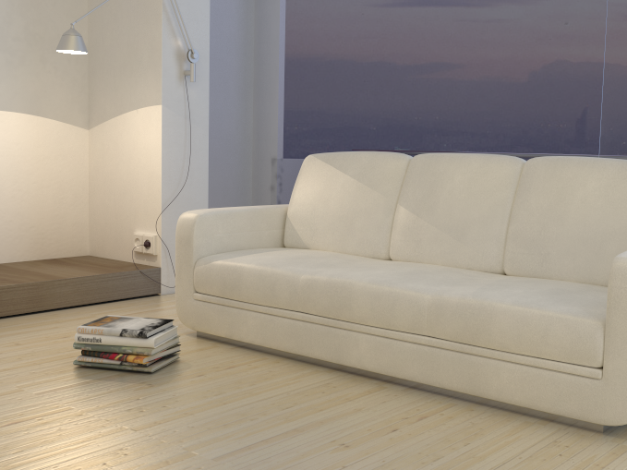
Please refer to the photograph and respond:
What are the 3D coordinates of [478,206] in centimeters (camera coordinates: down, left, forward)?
(-12, -69, 339)

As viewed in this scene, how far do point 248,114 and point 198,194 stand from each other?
2995mm

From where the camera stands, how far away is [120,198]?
16.3ft

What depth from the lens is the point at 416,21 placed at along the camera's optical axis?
35.4 ft

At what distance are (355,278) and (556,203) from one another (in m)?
0.85

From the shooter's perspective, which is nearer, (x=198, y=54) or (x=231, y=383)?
(x=231, y=383)

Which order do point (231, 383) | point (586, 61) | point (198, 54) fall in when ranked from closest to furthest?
point (231, 383) → point (198, 54) → point (586, 61)

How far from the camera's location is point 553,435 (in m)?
2.48

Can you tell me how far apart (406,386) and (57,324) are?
1.83 m

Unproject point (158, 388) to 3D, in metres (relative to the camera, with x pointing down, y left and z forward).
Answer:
(0.54, 0.55, 2.94)

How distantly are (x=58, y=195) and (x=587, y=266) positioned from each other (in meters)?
3.28

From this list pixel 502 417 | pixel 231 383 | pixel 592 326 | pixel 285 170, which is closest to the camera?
pixel 592 326

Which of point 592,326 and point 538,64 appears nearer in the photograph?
point 592,326

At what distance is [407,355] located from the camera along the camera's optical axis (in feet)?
9.67

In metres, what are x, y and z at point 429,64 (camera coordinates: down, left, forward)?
(-2.28, -1.56, 10.86)

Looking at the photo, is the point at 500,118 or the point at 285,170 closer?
the point at 285,170

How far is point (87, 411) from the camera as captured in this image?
268cm

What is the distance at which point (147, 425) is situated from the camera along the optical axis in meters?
2.55

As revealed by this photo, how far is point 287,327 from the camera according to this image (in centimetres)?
334

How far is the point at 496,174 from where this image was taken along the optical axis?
3.40 m

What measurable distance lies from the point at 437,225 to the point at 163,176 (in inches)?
73.9

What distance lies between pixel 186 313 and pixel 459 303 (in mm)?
1448

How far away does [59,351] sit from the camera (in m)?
3.45
